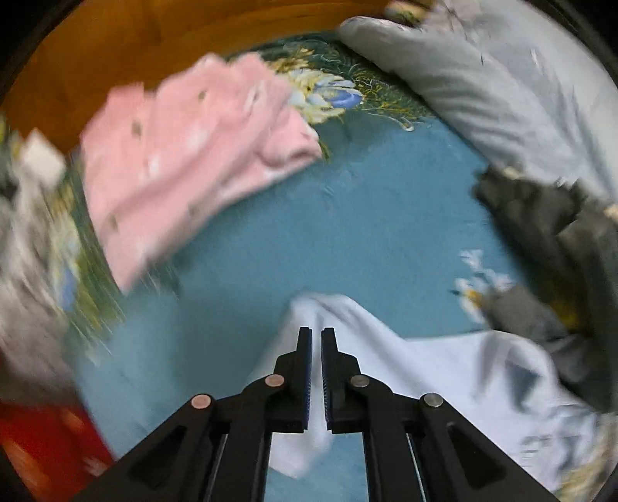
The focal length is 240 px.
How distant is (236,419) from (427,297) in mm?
223

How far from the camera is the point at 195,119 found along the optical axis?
0.648 ft

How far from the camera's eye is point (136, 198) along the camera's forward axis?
0.19 meters

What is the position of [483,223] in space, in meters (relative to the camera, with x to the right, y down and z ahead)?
(0.231, -0.059, 0.259)

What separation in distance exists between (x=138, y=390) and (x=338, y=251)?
27.6 centimetres

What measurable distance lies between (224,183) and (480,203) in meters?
0.34

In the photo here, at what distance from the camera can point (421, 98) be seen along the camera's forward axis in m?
0.35

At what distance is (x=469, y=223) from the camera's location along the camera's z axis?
259mm

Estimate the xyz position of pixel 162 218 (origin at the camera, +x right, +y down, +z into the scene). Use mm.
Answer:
(-153, -49, 201)

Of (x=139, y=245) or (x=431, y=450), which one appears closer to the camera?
(x=431, y=450)

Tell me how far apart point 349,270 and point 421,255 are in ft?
0.28

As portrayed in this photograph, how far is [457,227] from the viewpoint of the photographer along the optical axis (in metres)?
0.26

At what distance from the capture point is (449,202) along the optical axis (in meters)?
0.27

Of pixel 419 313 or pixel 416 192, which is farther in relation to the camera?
pixel 416 192

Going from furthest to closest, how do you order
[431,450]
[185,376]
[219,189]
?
[219,189]
[185,376]
[431,450]

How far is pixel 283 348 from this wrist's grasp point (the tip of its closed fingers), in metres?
0.09

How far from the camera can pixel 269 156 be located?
24.3cm

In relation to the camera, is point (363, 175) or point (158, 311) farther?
point (363, 175)

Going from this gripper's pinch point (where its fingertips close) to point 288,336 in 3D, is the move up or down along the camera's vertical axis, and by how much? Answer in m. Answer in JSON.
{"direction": "down", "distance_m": 0.028}

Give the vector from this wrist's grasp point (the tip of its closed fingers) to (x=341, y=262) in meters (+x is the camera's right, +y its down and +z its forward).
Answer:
(0.028, -0.039, 0.109)

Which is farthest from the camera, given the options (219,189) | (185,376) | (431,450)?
(219,189)

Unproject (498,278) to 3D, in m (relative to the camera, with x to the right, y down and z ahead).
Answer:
(0.235, 0.015, 0.233)

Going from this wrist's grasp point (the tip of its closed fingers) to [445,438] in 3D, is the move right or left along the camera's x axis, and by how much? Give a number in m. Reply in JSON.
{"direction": "right", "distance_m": 0.037}

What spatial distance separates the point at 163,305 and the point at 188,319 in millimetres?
38

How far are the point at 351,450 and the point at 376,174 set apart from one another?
0.32 meters

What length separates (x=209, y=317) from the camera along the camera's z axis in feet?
0.71

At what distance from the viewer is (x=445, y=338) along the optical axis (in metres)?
0.21
